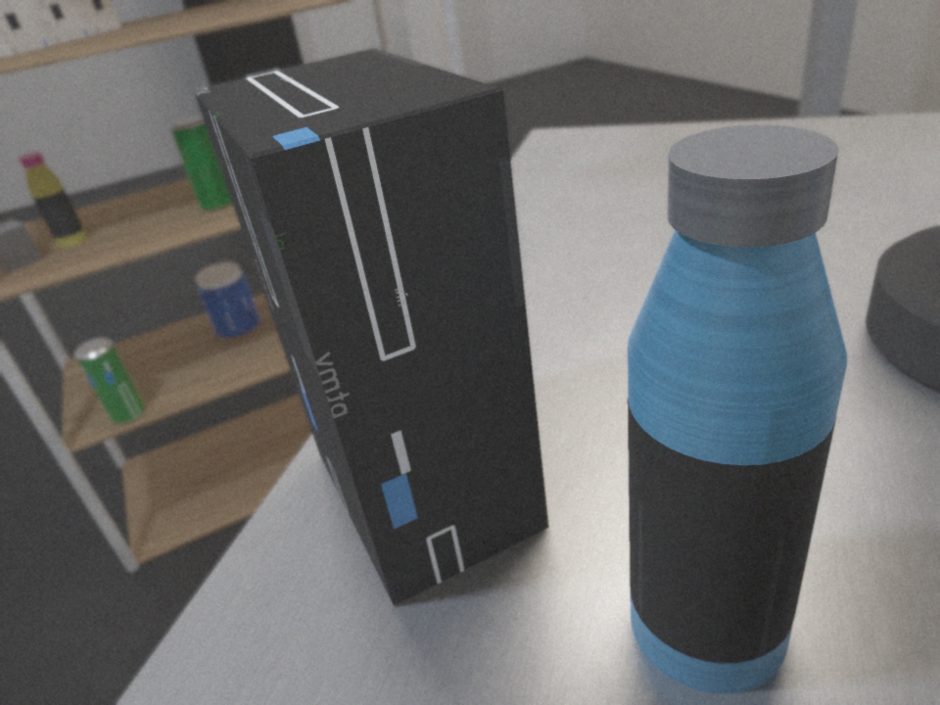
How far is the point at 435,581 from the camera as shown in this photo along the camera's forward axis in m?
0.236

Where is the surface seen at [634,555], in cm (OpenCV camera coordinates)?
(4.5, 5.6, 18.9)

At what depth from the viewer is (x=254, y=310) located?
1275 millimetres

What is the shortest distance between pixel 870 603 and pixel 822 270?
0.130 metres

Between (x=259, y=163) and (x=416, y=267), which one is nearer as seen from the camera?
(x=259, y=163)

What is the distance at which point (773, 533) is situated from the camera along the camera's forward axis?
6.20 inches

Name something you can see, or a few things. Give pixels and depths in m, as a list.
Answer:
- bottle (731, 404): 0.138 m

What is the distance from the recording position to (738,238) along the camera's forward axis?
4.97 inches

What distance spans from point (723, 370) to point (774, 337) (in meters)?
0.011

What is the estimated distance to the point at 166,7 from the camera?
115.57 inches

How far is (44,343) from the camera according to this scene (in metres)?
1.928

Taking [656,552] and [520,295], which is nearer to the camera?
[656,552]

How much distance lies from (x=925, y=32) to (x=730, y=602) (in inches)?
109.31

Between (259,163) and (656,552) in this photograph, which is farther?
(656,552)

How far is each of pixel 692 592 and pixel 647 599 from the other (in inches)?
0.78

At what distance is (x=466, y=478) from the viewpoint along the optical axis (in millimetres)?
220

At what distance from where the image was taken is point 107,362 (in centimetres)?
102.8

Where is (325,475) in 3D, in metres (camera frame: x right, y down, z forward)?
(-0.061, 0.052, 0.292)
